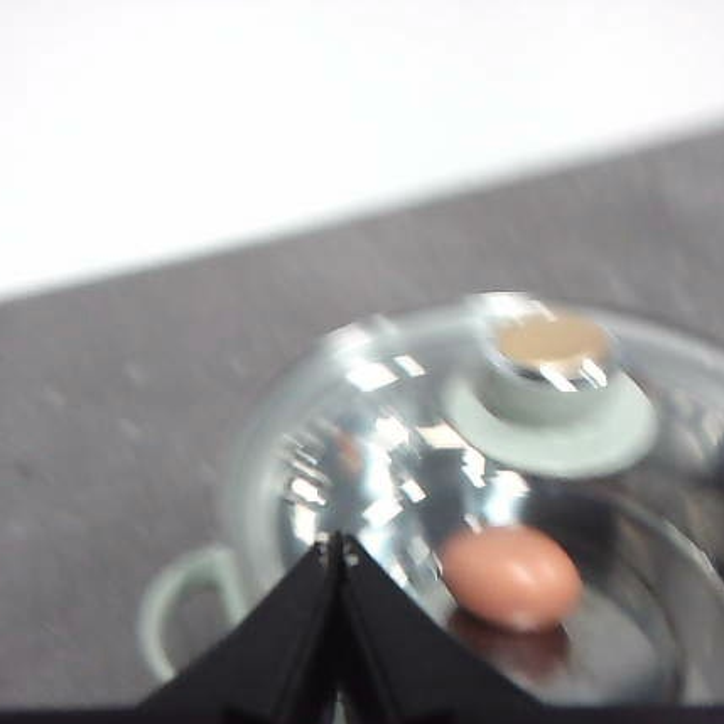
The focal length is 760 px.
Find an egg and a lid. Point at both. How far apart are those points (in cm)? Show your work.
Egg: pixel (510, 574), depth ≈ 33.6 cm
Lid: pixel (697, 481), depth ≈ 34.5 cm
Difference in the image plane ≈ 9.5 cm
Depth difference = 34.5 − 33.6 = 0.9 cm
Distance = √(difference in the image plane² + depth difference²) = √(9.5² + 0.9²) = 9.5 cm
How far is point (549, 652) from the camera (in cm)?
35.3
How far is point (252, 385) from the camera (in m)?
0.585
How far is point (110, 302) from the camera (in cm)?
71.5
